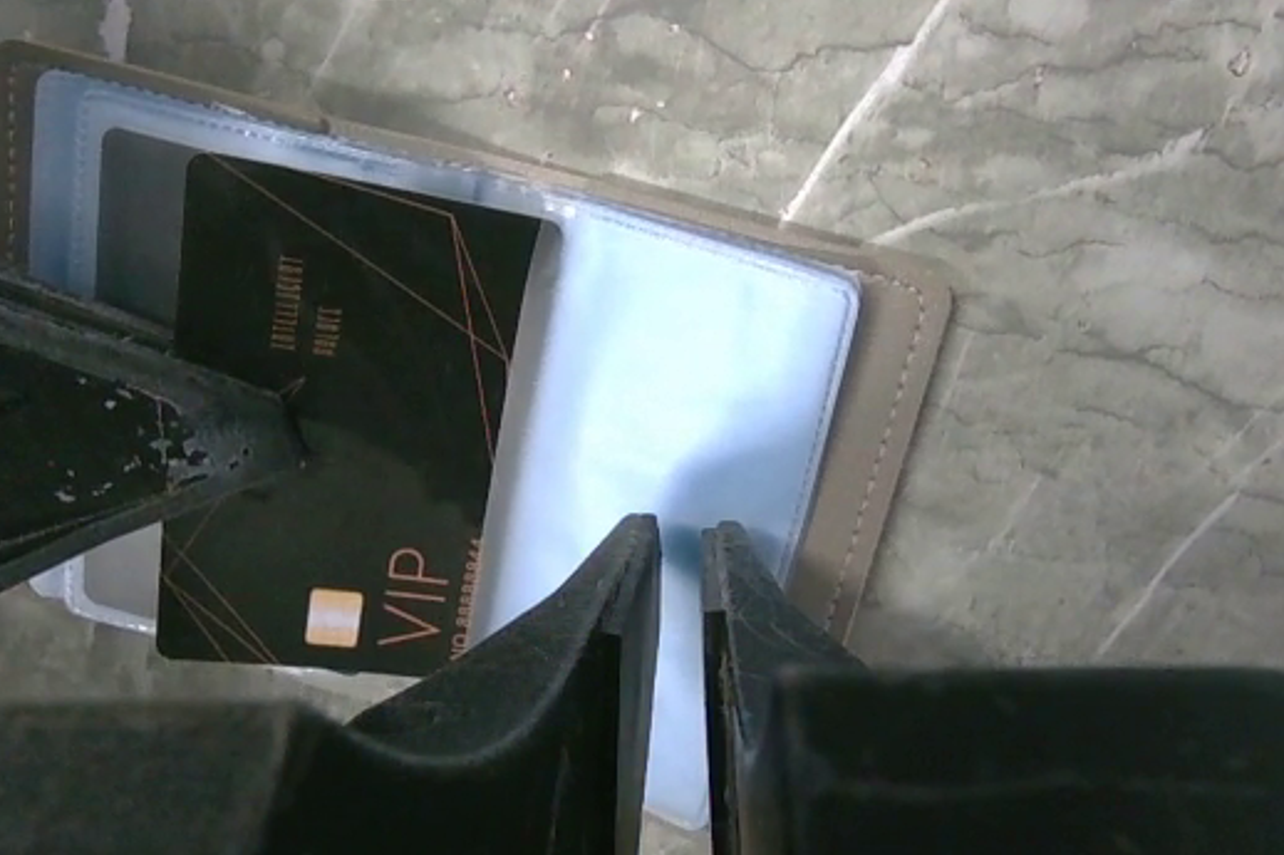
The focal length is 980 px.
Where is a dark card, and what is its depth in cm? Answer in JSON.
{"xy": [365, 303], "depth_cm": 15.1}
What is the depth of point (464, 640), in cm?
16.9
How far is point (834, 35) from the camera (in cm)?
13.8
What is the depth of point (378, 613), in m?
0.17
